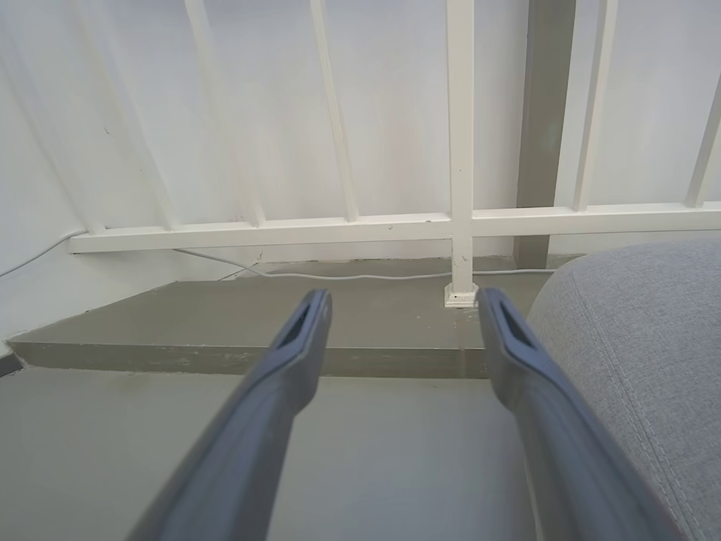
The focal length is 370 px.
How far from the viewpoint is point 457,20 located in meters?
0.49

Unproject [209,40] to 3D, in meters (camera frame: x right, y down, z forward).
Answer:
(-0.233, -0.355, 0.578)

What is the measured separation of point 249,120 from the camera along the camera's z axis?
0.87 m

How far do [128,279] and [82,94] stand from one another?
413 millimetres

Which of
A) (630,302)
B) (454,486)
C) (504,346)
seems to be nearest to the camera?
(504,346)

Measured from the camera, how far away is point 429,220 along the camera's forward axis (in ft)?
2.13

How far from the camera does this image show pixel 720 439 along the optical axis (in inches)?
6.82

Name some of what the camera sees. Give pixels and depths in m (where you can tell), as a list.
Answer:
- grey seat (670, 339): 0.233 m
- white cable (331, 278)
- low grey step (227, 330): 0.757 m
- white railing (459, 217): 0.629 m

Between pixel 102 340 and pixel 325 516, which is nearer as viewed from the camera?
pixel 325 516

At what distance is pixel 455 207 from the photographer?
2.043 ft

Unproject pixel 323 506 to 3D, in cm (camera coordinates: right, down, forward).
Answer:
(-5.0, 32.2, 50.3)

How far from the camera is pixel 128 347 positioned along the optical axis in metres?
0.77

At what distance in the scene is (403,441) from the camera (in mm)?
563

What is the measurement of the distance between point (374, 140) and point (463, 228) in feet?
1.08

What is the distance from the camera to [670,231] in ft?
1.98

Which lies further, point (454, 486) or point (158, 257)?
point (158, 257)

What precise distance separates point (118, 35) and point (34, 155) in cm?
29.8

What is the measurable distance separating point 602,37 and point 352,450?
69.3cm
